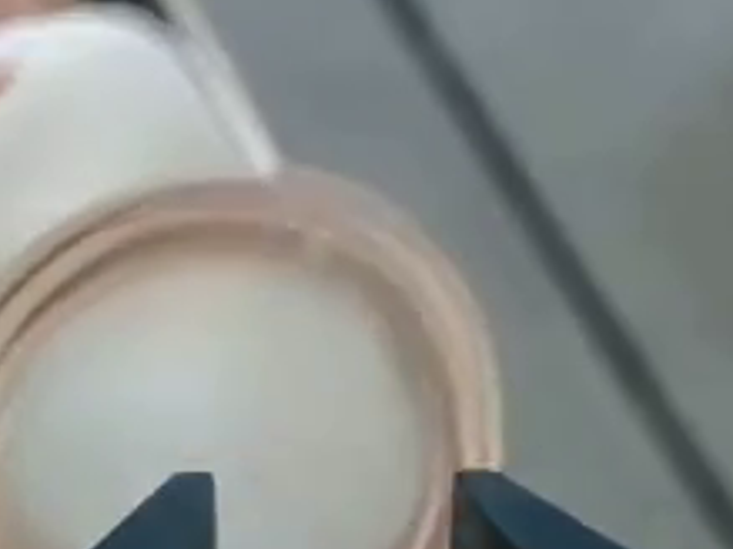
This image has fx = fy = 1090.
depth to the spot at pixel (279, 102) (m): 1.64
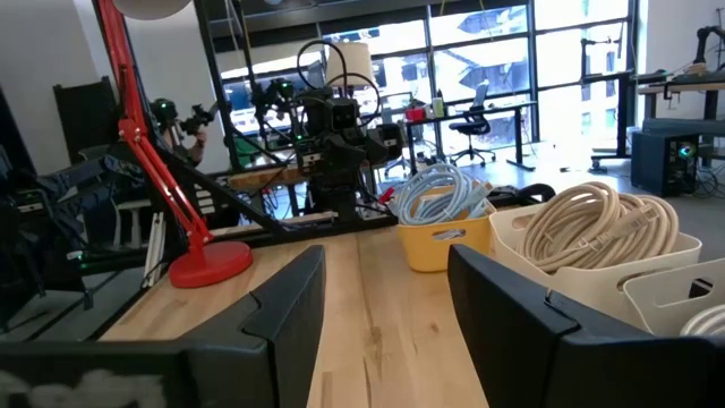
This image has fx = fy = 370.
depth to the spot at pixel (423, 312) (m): 0.45
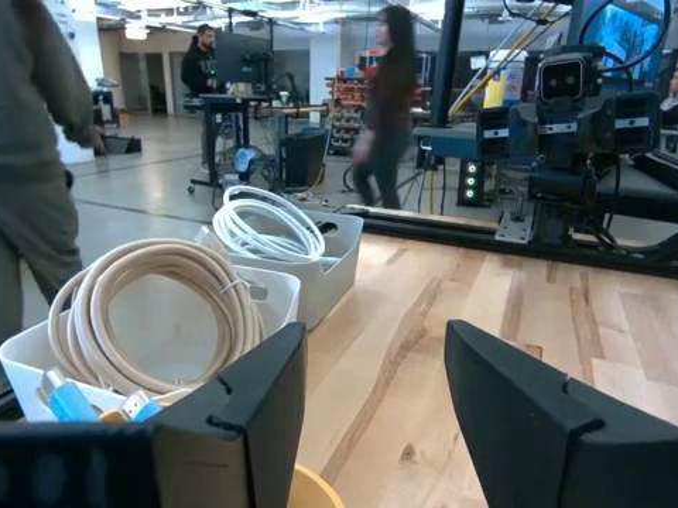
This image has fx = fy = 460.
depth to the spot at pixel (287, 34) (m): 4.57
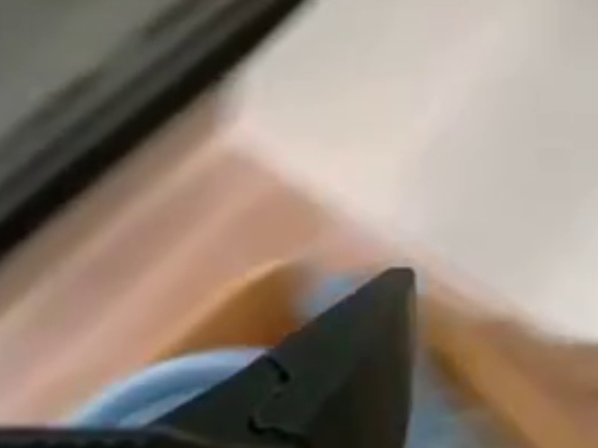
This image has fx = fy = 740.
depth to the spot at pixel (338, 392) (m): 0.07
